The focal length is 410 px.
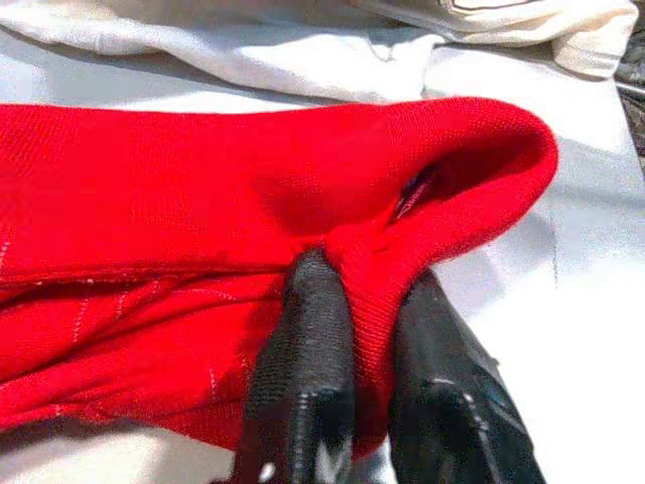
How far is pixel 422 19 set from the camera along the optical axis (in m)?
0.212

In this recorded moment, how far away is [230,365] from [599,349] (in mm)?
106

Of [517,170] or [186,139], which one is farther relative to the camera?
[186,139]

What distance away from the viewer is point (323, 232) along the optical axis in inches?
3.95

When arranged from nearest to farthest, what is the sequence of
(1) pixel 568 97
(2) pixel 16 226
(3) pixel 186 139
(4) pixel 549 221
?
(2) pixel 16 226, (3) pixel 186 139, (4) pixel 549 221, (1) pixel 568 97

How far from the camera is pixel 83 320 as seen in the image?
89mm

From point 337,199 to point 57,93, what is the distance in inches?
5.49

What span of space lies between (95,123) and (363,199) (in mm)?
77

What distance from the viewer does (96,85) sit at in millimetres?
167

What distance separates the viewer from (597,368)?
11.3 centimetres

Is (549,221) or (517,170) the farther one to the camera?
(549,221)

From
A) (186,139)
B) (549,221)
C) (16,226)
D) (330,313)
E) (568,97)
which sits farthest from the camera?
(568,97)

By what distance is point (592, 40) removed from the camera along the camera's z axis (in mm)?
220

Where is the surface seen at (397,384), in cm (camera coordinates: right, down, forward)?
(1.2, 2.1, 6.1)

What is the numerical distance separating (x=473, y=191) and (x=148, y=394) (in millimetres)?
83

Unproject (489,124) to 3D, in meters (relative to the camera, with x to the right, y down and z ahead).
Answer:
(0.036, -0.026, 0.086)

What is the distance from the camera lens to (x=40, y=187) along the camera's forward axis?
95 millimetres

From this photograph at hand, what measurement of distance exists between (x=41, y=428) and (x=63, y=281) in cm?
3.1

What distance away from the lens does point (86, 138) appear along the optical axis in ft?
0.350

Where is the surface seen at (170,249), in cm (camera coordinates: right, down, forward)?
(-3.5, 0.1, 9.3)

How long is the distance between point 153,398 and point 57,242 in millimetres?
40

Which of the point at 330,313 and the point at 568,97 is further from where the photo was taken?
the point at 568,97

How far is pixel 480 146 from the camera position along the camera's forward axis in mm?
91
